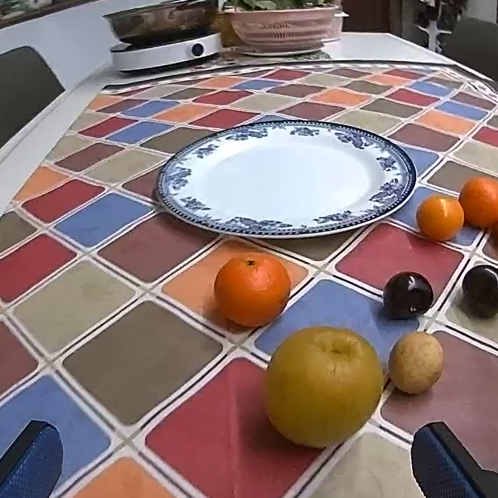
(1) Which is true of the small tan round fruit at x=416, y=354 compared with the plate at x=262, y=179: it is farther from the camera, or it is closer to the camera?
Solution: closer
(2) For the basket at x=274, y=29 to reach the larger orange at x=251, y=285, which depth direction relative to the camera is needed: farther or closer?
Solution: closer
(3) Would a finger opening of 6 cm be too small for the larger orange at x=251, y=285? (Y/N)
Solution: N.
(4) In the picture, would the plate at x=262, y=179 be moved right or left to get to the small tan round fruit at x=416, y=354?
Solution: right
